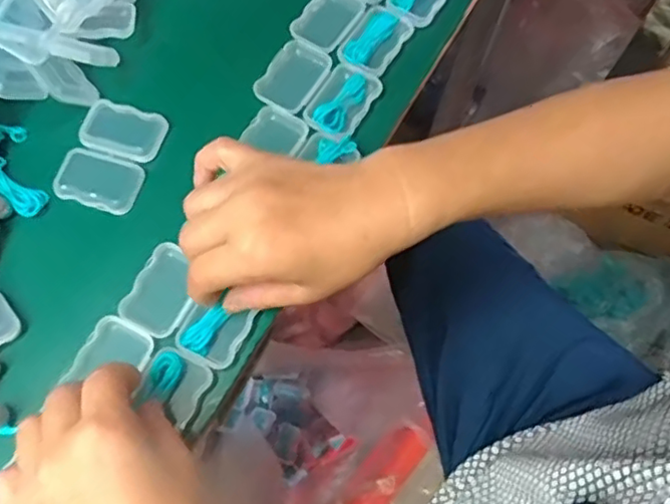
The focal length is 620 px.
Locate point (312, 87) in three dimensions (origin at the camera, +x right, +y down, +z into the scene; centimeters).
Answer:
(-1.6, -11.4, 43.5)

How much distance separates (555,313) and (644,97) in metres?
0.26

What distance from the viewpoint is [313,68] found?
0.44 meters

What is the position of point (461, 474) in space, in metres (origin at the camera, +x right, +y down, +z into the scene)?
(0.090, 0.159, 0.449)

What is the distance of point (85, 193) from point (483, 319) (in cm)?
33.8

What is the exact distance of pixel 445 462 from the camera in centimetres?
55.4

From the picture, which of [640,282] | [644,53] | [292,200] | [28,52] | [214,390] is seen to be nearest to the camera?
[292,200]

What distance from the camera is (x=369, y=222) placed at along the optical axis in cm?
31.3

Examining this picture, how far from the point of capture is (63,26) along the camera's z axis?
1.373 feet

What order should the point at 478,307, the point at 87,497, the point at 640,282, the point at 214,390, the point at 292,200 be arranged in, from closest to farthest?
the point at 87,497 < the point at 292,200 < the point at 214,390 < the point at 478,307 < the point at 640,282

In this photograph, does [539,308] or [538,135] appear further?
[539,308]

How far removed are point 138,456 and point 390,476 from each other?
36.3cm

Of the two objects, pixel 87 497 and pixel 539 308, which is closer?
pixel 87 497

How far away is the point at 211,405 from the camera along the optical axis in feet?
1.17

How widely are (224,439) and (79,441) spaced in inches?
25.43

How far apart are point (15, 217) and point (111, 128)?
86 millimetres

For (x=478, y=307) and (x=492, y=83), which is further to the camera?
(x=492, y=83)

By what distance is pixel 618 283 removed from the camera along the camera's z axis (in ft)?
3.55

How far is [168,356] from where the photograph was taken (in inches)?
13.74

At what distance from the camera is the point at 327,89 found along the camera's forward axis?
1.424ft

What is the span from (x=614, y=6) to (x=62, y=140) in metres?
0.87

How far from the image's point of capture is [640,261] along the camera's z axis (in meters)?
1.10

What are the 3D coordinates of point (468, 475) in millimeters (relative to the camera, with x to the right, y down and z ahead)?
(94, 157, 441)
